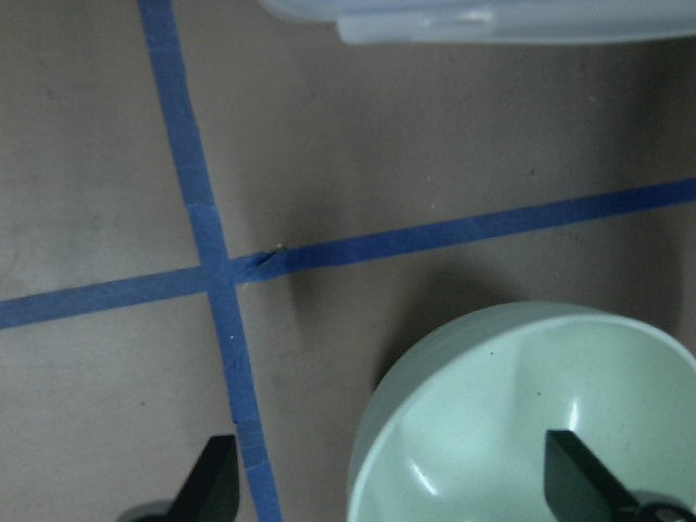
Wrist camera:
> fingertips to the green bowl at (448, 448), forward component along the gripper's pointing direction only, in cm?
5.6 cm
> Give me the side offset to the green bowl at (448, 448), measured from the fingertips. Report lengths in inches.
1.2 in right
